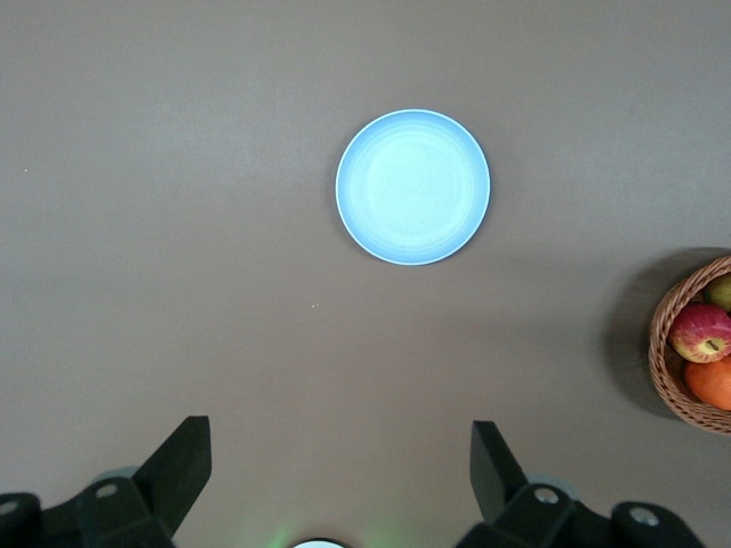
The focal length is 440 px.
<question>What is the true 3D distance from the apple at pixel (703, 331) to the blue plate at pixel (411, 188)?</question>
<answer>39.6 cm.</answer>
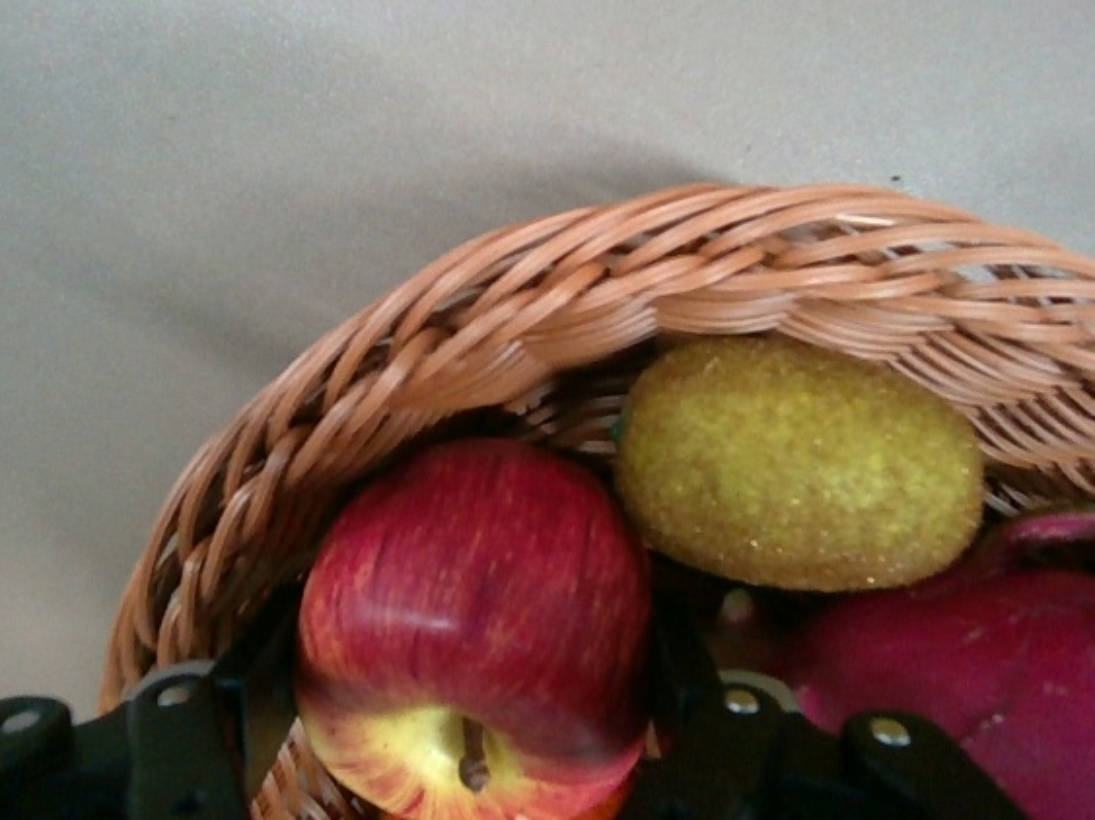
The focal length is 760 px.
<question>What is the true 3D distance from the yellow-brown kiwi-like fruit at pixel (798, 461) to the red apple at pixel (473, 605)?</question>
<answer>5.9 cm.</answer>
